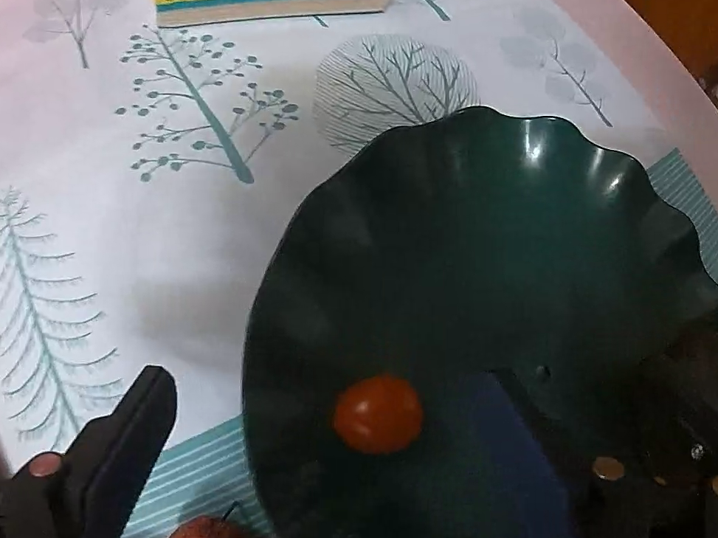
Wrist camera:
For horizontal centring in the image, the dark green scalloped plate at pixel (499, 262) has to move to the left.
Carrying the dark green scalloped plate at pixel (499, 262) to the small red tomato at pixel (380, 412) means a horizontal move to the left in the frame.
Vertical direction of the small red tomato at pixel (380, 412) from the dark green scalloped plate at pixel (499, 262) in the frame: down
